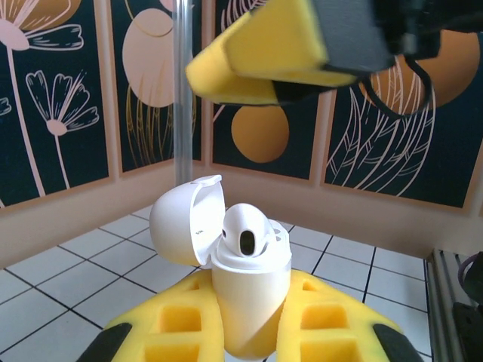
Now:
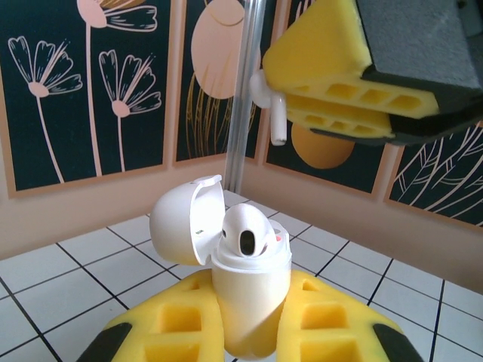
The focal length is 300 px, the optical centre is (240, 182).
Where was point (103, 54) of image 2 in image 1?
[30, 76]
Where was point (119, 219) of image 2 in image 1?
[69, 236]
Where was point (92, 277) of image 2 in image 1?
[46, 295]
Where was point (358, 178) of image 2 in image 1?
[296, 167]
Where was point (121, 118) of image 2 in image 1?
[59, 137]
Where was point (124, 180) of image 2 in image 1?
[70, 197]
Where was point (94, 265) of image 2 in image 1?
[47, 284]
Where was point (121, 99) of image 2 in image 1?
[55, 118]
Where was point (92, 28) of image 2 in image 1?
[14, 51]
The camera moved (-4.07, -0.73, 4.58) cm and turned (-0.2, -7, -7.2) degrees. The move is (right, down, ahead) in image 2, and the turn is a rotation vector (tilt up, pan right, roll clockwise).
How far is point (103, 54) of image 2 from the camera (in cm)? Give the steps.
Match in image 1: (30, 76)
Lens distortion: small
Without the rotation = (30, 76) rotated by (0.2, 7, 7.2) degrees = (94, 61)
Shift in x = 94 - 103 = -9 px, too small to triangulate
Depth: about 54.0 cm
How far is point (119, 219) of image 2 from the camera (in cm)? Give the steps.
Match in image 1: (69, 236)
Lens distortion: small
Without the rotation = (69, 236) rotated by (0.2, 7, 7.2) degrees = (110, 213)
Shift in x = 110 - 119 = -9 px, too small to triangulate
Depth: about 67.1 cm
